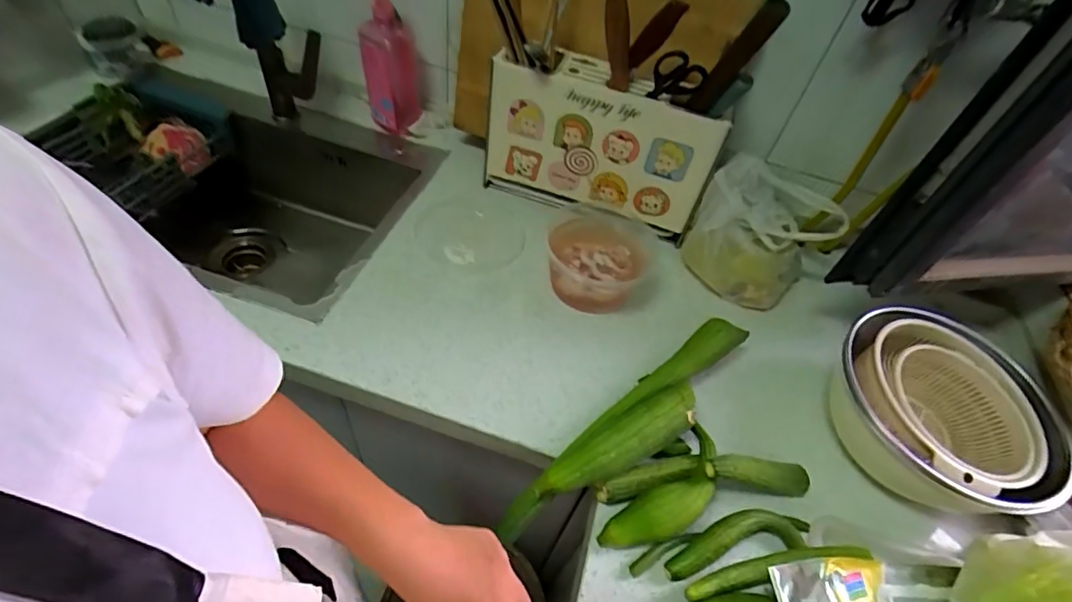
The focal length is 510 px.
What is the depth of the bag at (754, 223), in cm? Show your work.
Edges: (718, 170), (838, 238)
Real size: about 21.7 cm
Apparent size = sqrt((838 - 718)^2 + (238 - 170)^2) = 138 px
Distance from the camera = focal length * real size / apparent size = 510 * 21.7 / 138 = 80.2 cm
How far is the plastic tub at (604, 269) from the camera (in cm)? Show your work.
Edges: (548, 264), (649, 264)
Real size: about 15.4 cm
Apparent size = 649 - 548 = 101 px
Distance from the camera = focal length * real size / apparent size = 510 * 15.4 / 101 = 77.8 cm
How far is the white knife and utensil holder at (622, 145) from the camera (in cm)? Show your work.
Edges: (488, 104), (712, 170)
Real size: about 37.4 cm
Apparent size = sqrt((712 - 488)^2 + (170 - 104)^2) = 234 px
Distance from the camera = focal length * real size / apparent size = 510 * 37.4 / 234 = 81.5 cm
